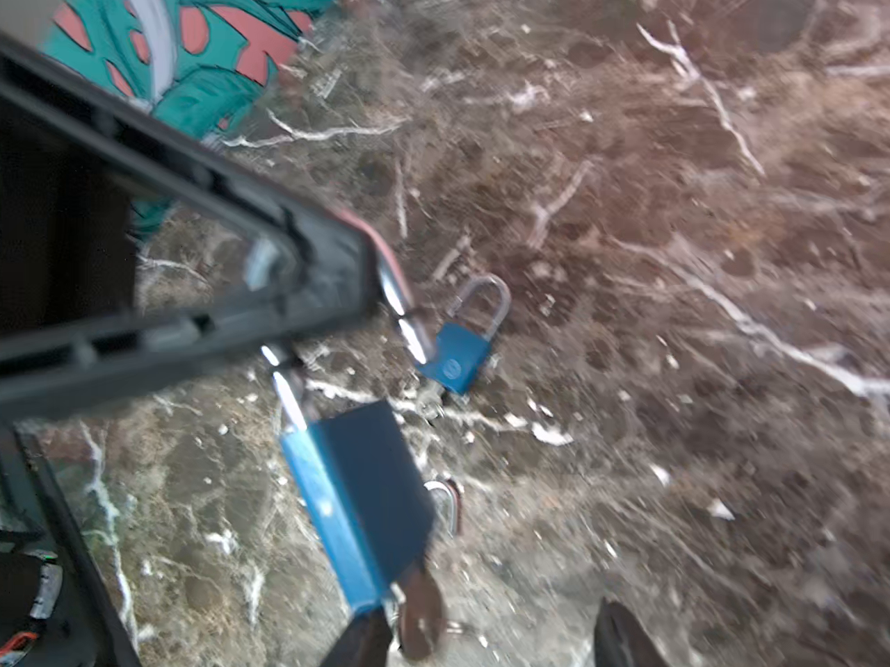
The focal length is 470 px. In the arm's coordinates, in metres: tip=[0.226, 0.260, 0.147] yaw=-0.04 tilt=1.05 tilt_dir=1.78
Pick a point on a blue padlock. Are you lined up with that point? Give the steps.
Blue padlock: at (361, 499)
Spot straight below the gripper: (608, 642)
Error right in the picture ≈ -0.013 m
Error up in the picture ≈ 0.020 m
Picture right, in the arm's axes = (cos(yaw), sin(yaw)) = (cos(-0.04), sin(-0.04)) = (0.999, -0.040)
Picture up, in the arm's axes = (-sin(yaw), cos(yaw)) = (0.040, 0.999)
Move = error right × picture right + error up × picture up = -0.013 × (0.999, -0.040) + 0.020 × (0.040, 0.999) = (-0.012, 0.021) m
New position = tip + move = (0.226, 0.260) + (-0.012, 0.021) = (0.214, 0.281) m
Length of the move = √((-0.012)² + 0.021²) = 0.024 m
Lined up (within 0.02 m)? 0.024 ≥ 0.02, so no
